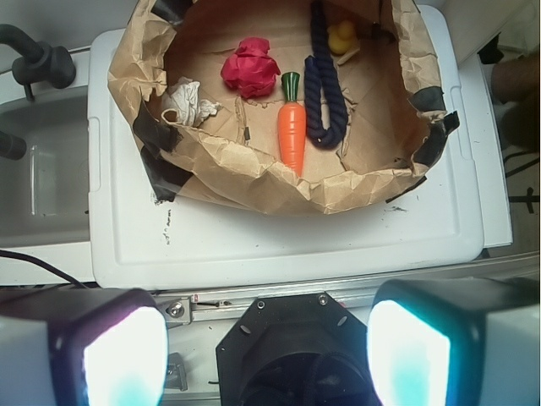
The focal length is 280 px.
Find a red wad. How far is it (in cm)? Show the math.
Pixel: (250, 66)
Edge pixels: (238, 92), (268, 44)
Span in pixels = sqrt((268 - 238)^2 + (92 - 44)^2) = 57 px
Actual span: about 5.4 cm
Distance = focal length * actual span / span in pixels = 280 * 5.4 / 57 = 26.5 cm
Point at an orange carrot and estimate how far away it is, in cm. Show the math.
Pixel: (292, 135)
Edge pixels: (277, 124), (306, 124)
Span in pixels = 306 - 277 = 29 px
Actual span: about 2.9 cm
Distance = focal length * actual span / span in pixels = 280 * 2.9 / 29 = 28.0 cm
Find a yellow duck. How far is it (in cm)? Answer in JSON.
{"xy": [341, 38], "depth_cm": 28.5}
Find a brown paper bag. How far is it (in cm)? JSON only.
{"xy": [254, 174], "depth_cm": 17.8}
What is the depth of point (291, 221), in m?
0.285
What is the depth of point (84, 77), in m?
0.314
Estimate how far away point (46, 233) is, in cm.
31.2
